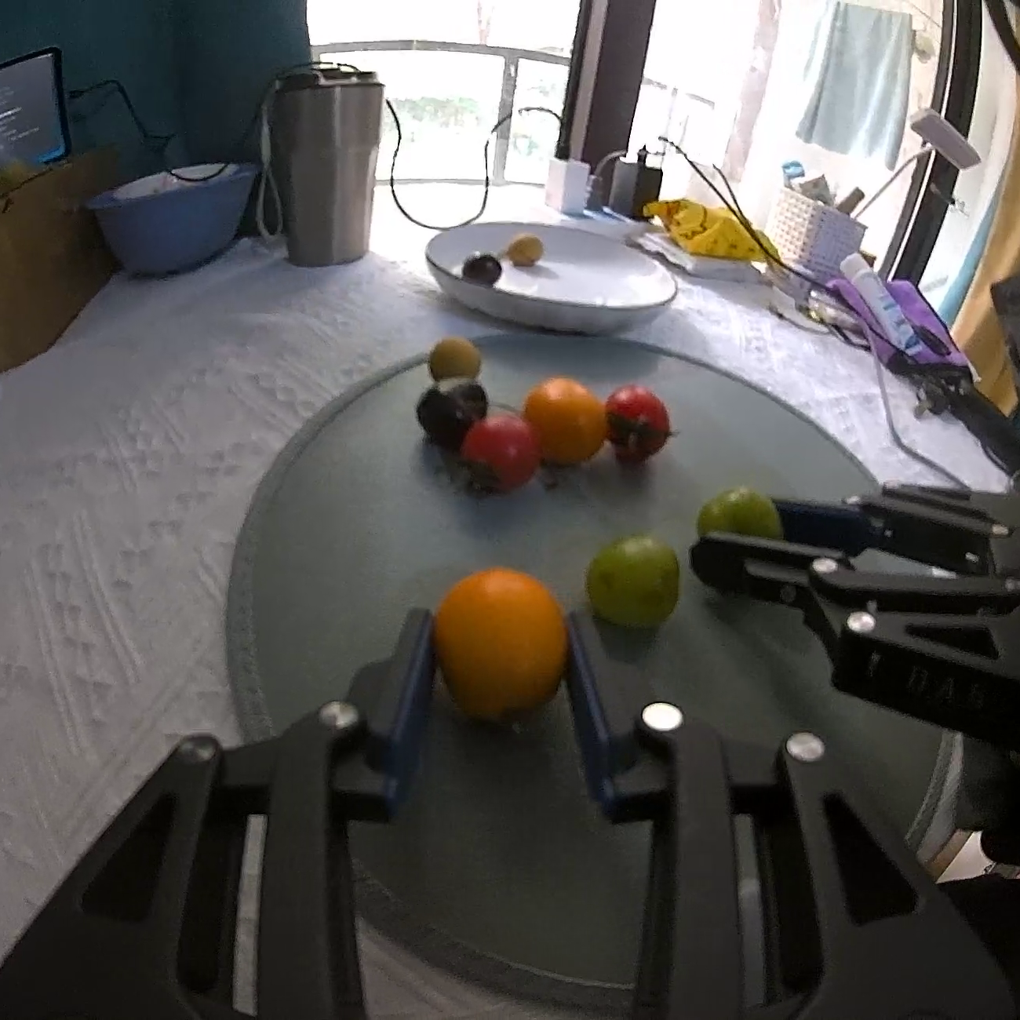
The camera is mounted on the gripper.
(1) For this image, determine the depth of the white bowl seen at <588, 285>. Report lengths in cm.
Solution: Approximately 32.7 cm.
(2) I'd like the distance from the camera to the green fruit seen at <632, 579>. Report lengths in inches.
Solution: Approximately 5.3 in.
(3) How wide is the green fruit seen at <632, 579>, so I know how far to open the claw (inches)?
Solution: Approximately 1.1 in.
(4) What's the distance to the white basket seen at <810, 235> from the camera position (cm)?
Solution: Approximately 39.2 cm.
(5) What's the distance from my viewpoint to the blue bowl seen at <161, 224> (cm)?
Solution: Approximately 26.1 cm.
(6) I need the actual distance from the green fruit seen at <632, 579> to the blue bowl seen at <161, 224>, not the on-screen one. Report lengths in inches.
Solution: Approximately 16.0 in.
